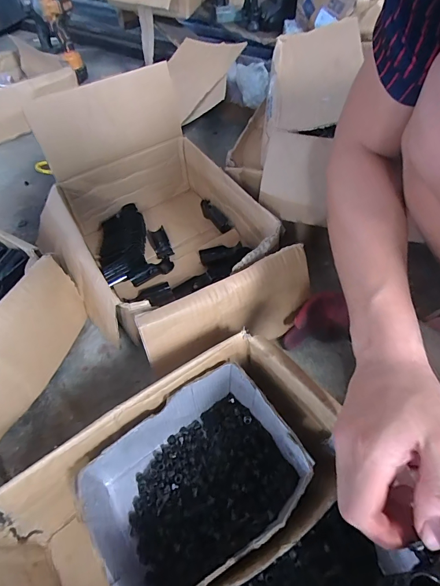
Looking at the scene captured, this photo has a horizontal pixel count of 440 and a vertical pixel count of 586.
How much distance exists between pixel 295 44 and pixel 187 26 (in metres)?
0.694

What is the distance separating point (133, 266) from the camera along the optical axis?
635 millimetres

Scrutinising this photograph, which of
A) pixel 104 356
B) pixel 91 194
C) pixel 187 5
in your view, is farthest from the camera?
pixel 187 5

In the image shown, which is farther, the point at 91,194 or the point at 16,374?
the point at 91,194

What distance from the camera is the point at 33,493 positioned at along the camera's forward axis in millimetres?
353

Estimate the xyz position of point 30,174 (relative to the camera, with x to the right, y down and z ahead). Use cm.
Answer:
(-49.5, -31.0, 86.9)

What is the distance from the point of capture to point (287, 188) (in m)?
0.566

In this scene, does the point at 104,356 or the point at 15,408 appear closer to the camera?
the point at 15,408

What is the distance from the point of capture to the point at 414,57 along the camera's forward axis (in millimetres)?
252

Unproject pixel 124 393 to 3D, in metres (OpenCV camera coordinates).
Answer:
(-0.144, 0.148, 0.527)

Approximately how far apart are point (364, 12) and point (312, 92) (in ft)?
1.014

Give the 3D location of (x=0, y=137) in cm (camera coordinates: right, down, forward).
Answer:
(-65.2, -46.2, 97.7)

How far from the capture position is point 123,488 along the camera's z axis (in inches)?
16.90

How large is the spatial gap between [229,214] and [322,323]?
270 mm

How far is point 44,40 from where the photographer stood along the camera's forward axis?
1229 mm

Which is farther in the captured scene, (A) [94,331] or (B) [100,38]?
(B) [100,38]

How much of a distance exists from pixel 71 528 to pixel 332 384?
380 millimetres

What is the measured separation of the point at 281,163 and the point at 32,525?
57.2 cm

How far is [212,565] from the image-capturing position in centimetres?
36.8

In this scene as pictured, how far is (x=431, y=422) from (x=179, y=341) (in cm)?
28.7

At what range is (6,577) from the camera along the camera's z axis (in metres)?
0.315

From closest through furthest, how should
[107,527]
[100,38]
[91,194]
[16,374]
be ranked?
[107,527] < [16,374] < [91,194] < [100,38]

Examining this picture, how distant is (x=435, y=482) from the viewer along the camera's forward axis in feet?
0.800
